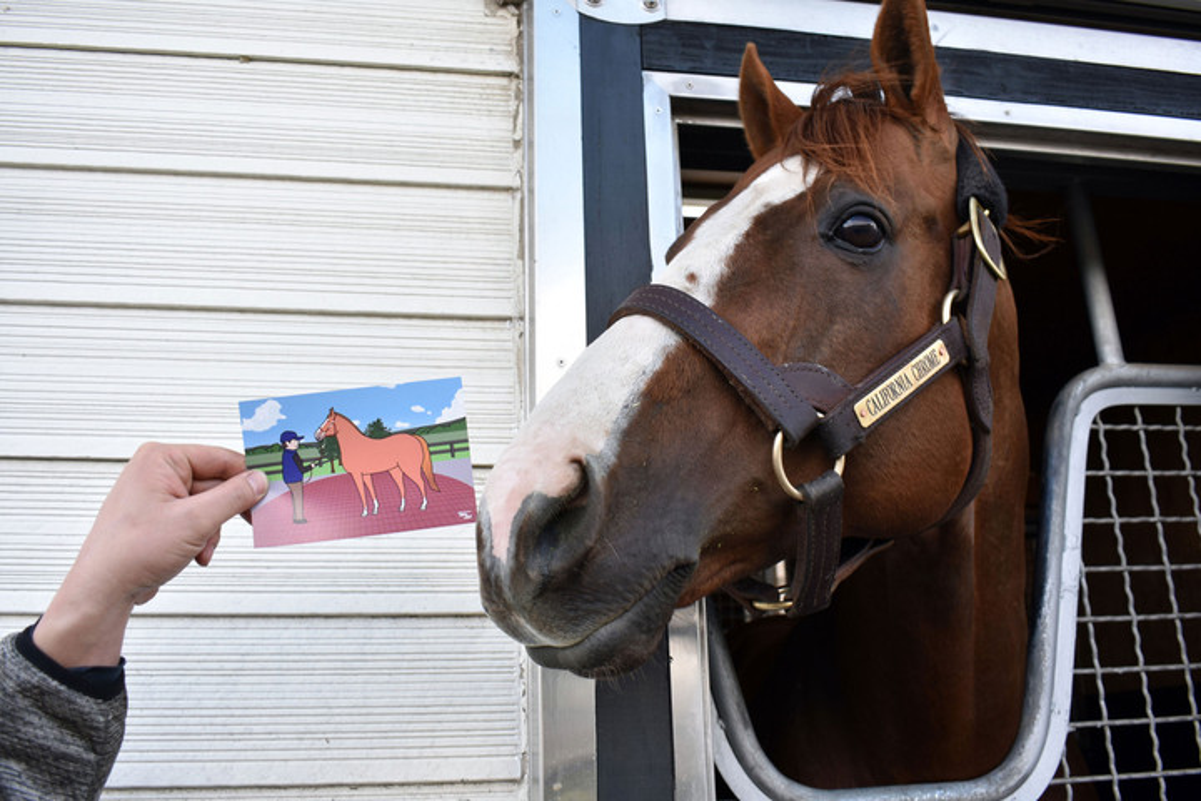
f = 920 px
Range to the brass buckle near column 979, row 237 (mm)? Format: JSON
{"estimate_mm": 790}
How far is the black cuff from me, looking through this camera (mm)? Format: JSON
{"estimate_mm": 571}
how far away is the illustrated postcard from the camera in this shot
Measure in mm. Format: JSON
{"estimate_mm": 689}
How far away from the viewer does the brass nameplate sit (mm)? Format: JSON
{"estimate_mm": 732}
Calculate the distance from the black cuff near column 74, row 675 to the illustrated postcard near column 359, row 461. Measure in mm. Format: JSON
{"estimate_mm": 225}
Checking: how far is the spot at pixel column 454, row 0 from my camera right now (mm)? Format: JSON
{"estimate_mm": 968}
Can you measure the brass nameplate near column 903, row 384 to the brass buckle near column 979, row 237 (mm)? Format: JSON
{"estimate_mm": 163}
